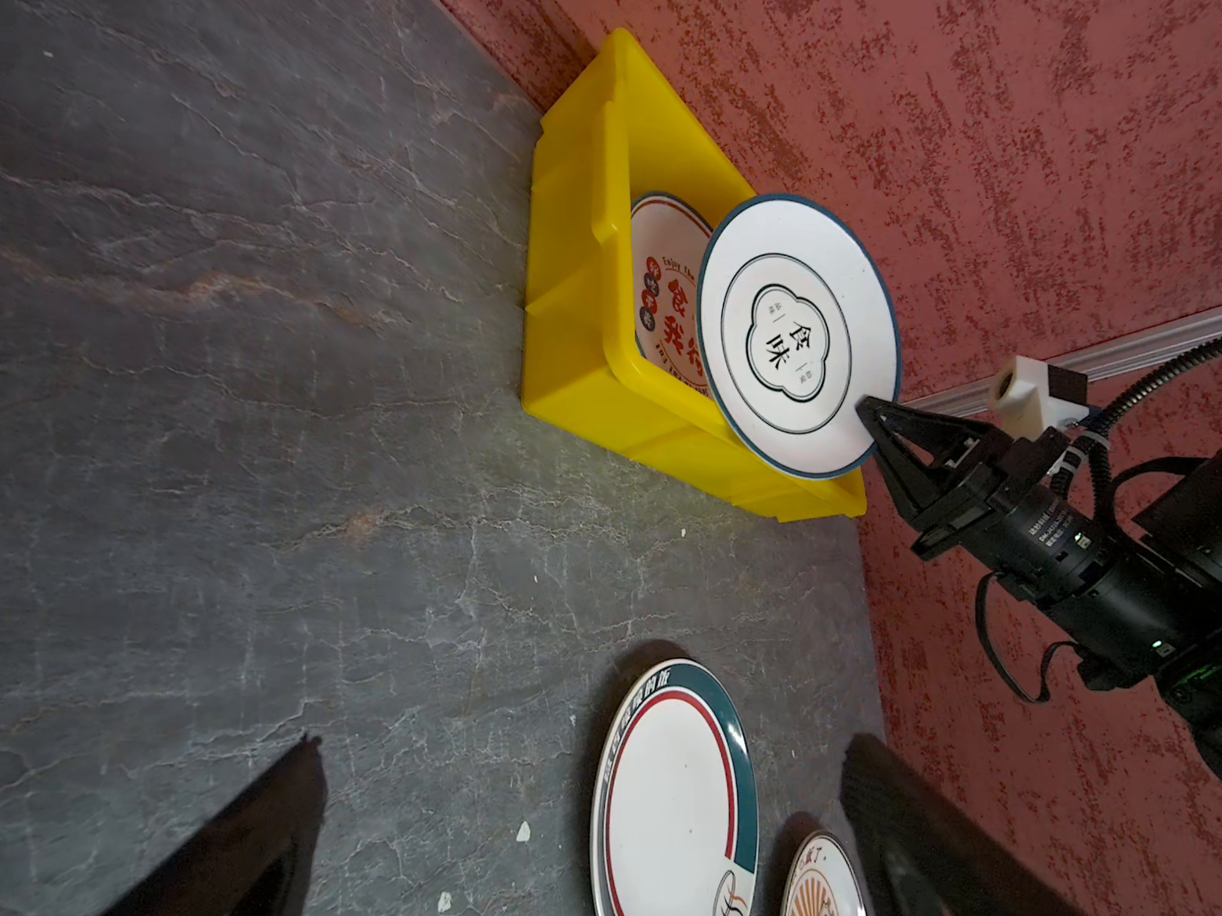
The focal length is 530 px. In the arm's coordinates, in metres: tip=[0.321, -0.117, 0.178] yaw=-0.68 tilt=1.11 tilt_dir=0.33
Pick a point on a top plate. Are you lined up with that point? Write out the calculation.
Top plate: pixel (801, 350)
Spot straight below the gripper: (266, 730)
Offset right in the picture: about 0.253 m
Offset up in the picture: about 0.219 m
Picture right, in the arm's axes = (cos(yaw), sin(yaw)) = (cos(-0.68), sin(-0.68)) = (0.778, -0.629)
Picture up, in the arm's axes = (-sin(yaw), cos(yaw)) = (0.629, 0.778)
Move = offset right * picture right + offset up * picture up = 0.253 * (0.778, -0.629) + 0.219 * (0.629, 0.778) = (0.335, 0.011) m
Goal = tip + move = (0.321, -0.117) + (0.335, 0.011) = (0.656, -0.106) m
Length of the move = sqrt(0.335^2 + 0.011^2) = 0.335 m
Lined up (within 0.02 m)? 0.335 >= 0.02, so no
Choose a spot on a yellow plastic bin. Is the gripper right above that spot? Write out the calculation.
Yellow plastic bin: pixel (623, 145)
Spot straight below the gripper: (266, 730)
Offset right in the picture: about 0.099 m
Offset up in the picture: about 0.292 m
Picture right, in the arm's axes = (cos(yaw), sin(yaw)) = (cos(-0.68), sin(-0.68)) = (0.778, -0.629)
Picture up, in the arm's axes = (-sin(yaw), cos(yaw)) = (0.629, 0.778)
Move = offset right * picture right + offset up * picture up = 0.099 * (0.778, -0.629) + 0.292 * (0.629, 0.778) = (0.261, 0.165) m
Goal = tip + move = (0.321, -0.117) + (0.261, 0.165) = (0.582, 0.048) m
Length of the move = sqrt(0.261^2 + 0.165^2) = 0.309 m
Lined up (within 0.02 m)? 0.309 >= 0.02, so no
